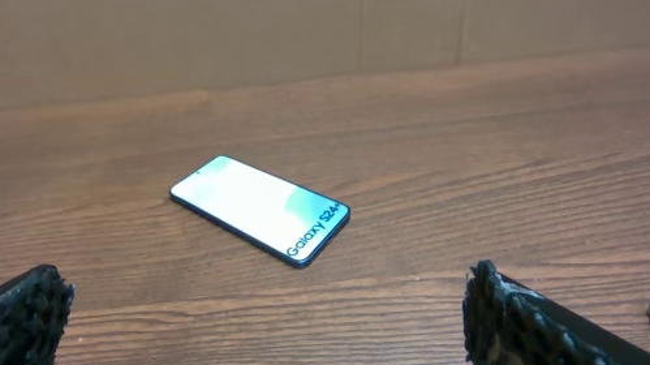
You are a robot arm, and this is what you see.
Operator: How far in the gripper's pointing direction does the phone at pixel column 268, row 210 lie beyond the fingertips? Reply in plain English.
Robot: Approximately 0.223 metres.
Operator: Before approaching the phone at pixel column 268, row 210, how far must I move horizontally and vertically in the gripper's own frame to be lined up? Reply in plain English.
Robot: Move 0.002 metres left and 0.138 metres down.
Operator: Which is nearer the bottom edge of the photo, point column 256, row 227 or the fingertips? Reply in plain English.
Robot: The fingertips are closer to the bottom edge than point column 256, row 227.
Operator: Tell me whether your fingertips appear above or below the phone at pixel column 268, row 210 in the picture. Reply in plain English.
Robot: In the picture, the fingertips are below the phone at pixel column 268, row 210.
